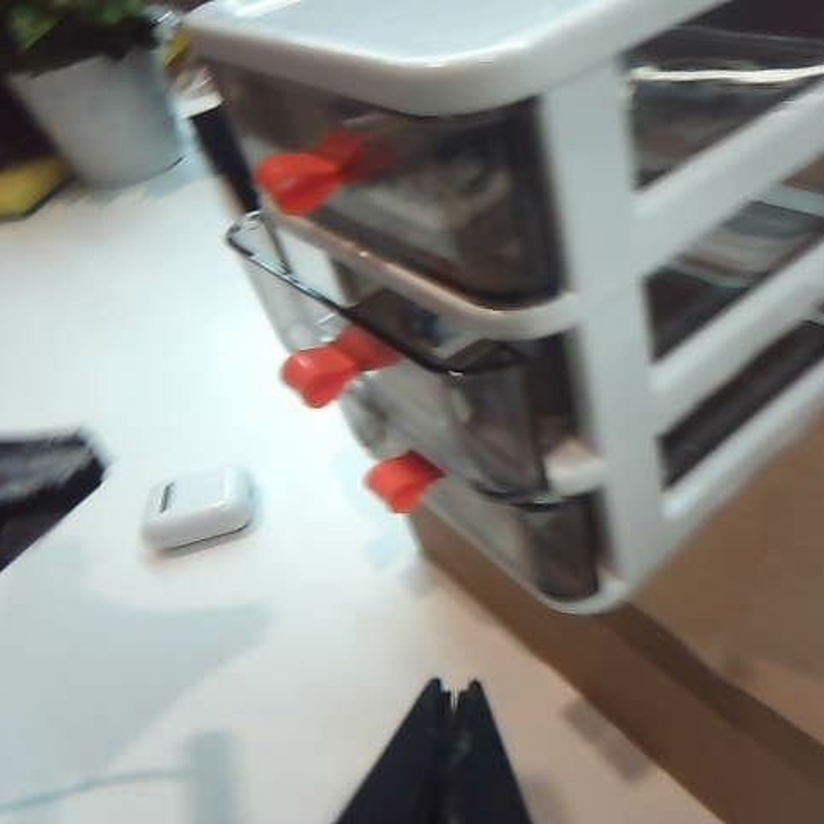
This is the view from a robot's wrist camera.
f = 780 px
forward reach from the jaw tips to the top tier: 0.098 m
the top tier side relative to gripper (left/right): left
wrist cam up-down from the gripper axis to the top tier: up: 0.061 m
